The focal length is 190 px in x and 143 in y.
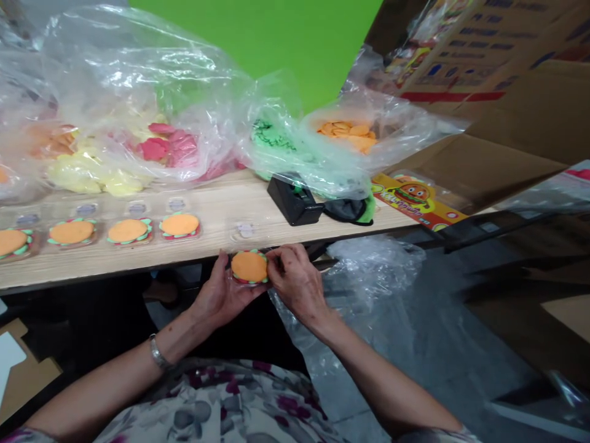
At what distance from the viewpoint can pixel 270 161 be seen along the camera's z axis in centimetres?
49.0

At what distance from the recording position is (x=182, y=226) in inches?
11.33

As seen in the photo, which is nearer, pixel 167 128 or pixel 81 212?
pixel 81 212

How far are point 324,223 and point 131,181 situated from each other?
1.443 feet

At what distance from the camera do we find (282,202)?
1.378ft

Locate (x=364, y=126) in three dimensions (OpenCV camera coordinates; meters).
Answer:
(0.219, -0.424, 0.733)

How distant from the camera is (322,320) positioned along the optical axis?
0.26 m

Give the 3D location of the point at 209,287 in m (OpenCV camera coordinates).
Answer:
(-0.117, 0.125, 0.248)

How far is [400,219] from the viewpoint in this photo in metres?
0.51

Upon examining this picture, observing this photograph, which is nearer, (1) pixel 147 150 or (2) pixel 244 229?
(2) pixel 244 229

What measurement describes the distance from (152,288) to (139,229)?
622 millimetres

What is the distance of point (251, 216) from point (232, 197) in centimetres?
8.7

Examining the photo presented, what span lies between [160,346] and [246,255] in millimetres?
188

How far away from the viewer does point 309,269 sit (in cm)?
27.3

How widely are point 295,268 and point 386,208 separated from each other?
14.21 inches

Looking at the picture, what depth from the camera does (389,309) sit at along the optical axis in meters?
1.15

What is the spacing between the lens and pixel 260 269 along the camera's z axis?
0.29m

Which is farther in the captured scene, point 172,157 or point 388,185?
point 388,185

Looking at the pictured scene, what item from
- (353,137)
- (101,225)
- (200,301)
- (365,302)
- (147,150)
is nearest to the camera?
(200,301)

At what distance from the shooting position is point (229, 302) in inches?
10.46

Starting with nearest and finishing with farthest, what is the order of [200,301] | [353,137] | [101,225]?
[200,301] < [101,225] < [353,137]

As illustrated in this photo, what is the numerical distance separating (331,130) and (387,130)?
160mm

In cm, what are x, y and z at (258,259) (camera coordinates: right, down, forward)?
(-5.6, 7.9, 29.8)
